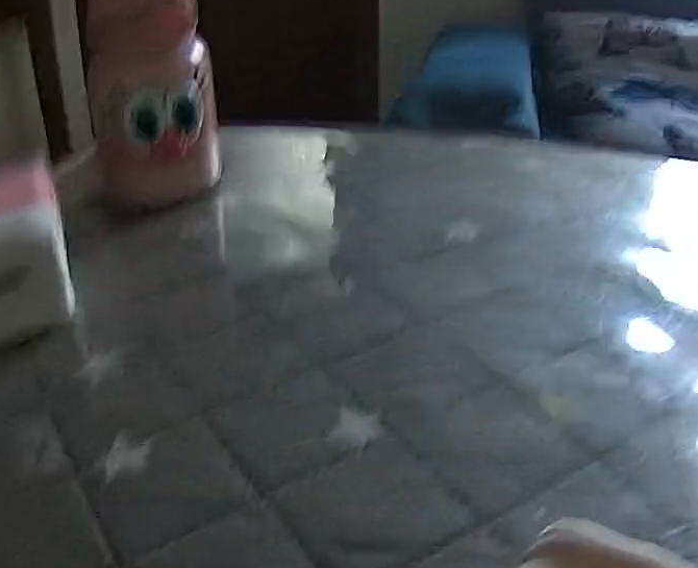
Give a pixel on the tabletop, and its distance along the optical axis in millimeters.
x=178, y=412, 301 mm

